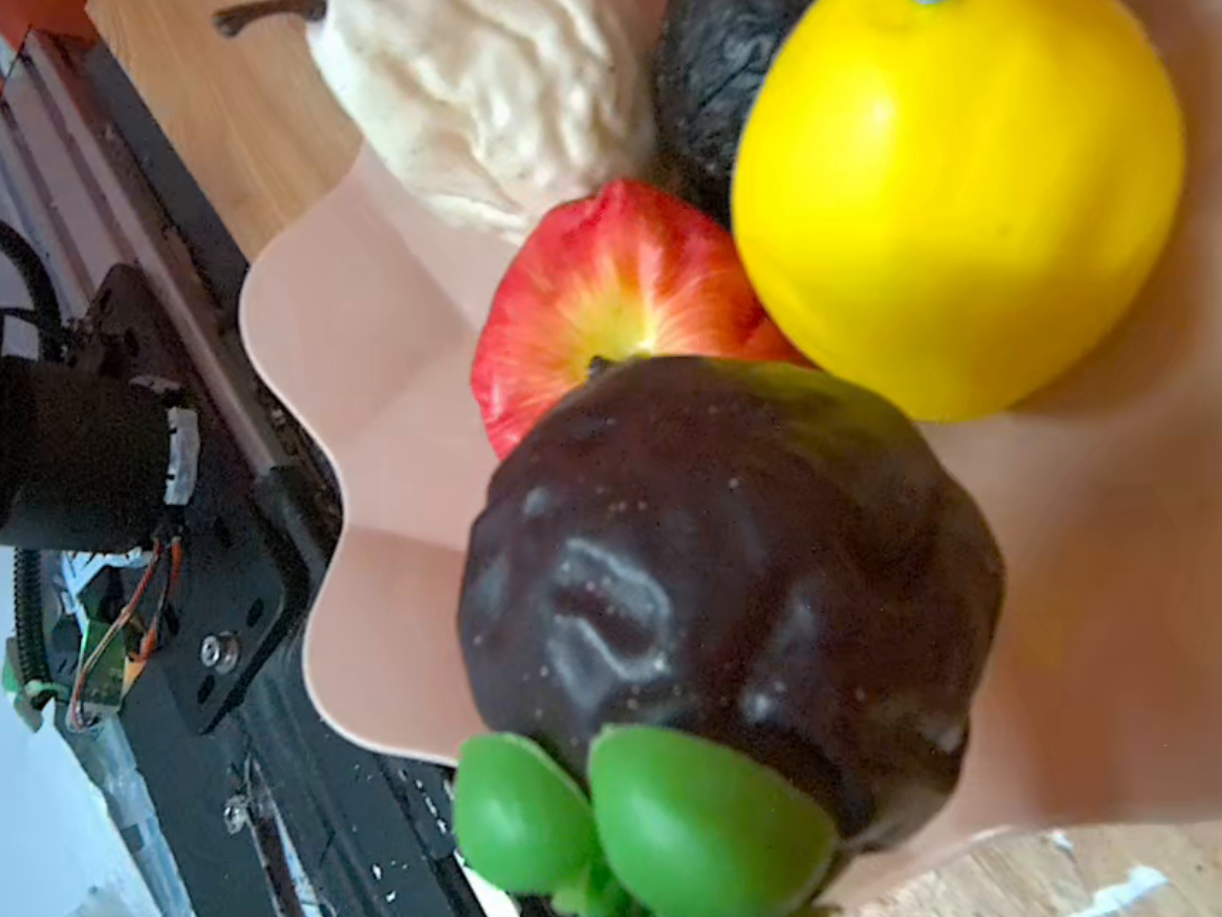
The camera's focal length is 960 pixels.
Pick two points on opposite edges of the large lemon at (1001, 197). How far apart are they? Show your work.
Real size ≈ 6.6 cm
Edge pixels: (772, 64), (1143, 280)
Size in pixels = √((1143 - 772)² + (280 - 64)²) = 429 px
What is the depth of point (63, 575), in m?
0.42
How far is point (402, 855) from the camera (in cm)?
28.4
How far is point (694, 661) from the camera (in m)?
0.09
